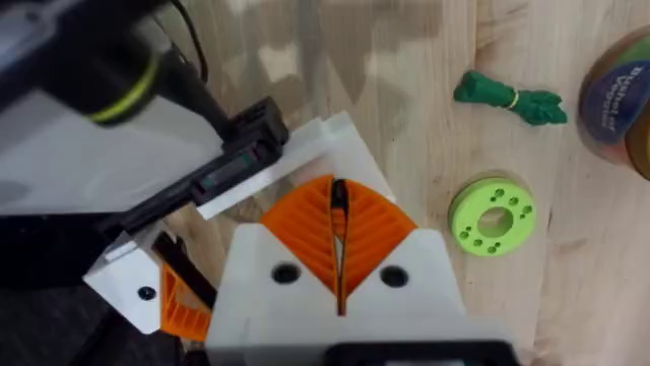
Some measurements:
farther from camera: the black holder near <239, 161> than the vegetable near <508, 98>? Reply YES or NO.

NO

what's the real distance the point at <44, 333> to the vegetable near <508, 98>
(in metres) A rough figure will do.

around 2.09 meters

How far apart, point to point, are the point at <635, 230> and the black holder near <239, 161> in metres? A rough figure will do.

around 0.47 meters

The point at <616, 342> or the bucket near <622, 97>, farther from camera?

the point at <616, 342>

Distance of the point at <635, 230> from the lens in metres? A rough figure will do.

around 0.42 meters

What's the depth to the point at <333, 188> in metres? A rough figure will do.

around 0.20 meters

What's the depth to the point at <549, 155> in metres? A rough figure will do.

around 0.38 meters

